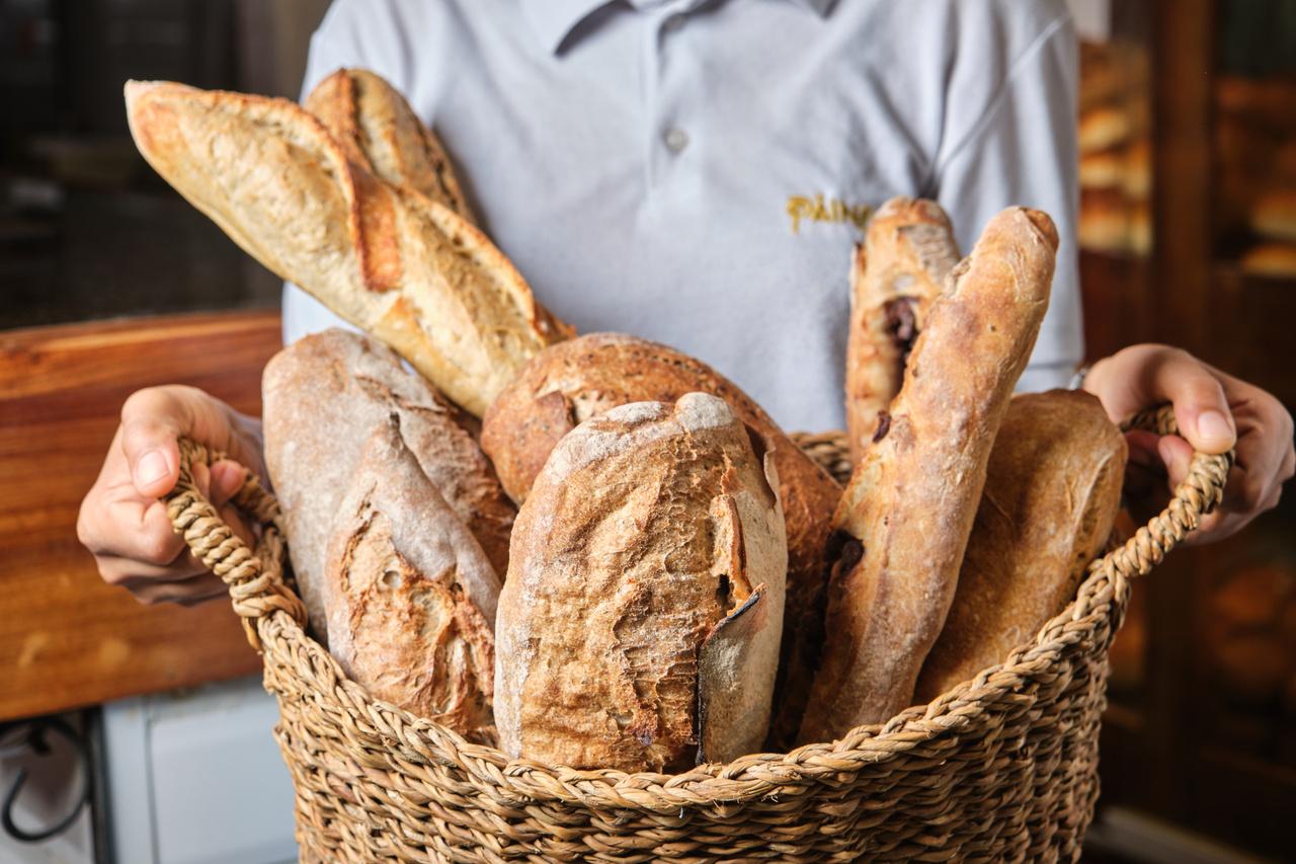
<question>What is the length of the woven basket rim at its widest or tallest, whichever is longer?
[a] 0.642 m
[b] 0.245 m
[c] 0.152 m
[d] 0.397 m</question>
<answer>[d] 0.397 m</answer>
<question>Is the baguette at (925, 476) small enough across to fit a 0.03 m opening?
[a] Yes
[b] No</question>
<answer>[b] No</answer>
<question>how far between the woven basket rim at (704, 780) and the baguette at (925, 476)
[a] 0.106 m
[b] 0.218 m</question>
<answer>[b] 0.218 m</answer>
